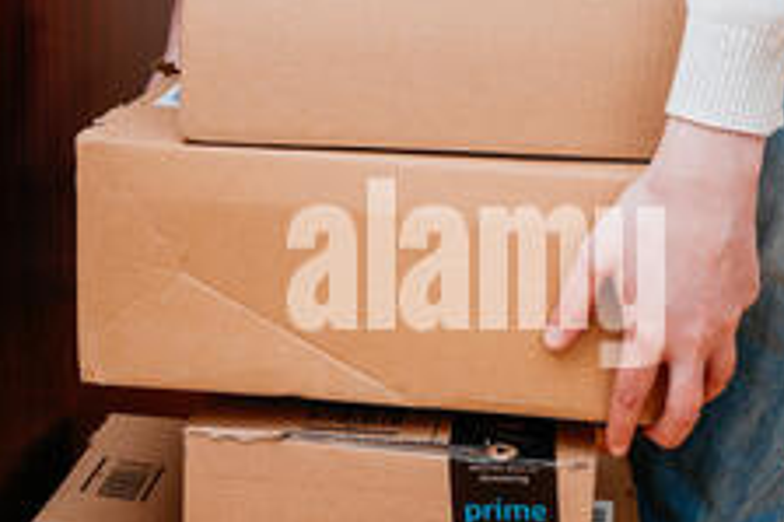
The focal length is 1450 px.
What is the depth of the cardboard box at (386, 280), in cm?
73.3
